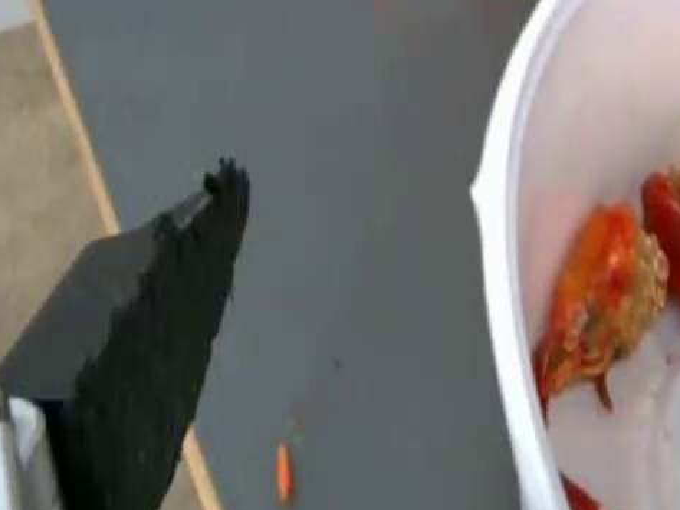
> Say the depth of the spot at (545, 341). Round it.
21 centimeters
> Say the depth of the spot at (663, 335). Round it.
22 centimeters
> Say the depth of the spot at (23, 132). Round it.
135 centimeters
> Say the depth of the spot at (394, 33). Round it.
31 centimeters
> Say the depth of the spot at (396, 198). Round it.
27 centimeters
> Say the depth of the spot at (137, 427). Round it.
10 centimeters
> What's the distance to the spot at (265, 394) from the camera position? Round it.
24 centimeters
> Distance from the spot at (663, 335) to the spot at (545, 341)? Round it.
5 centimeters
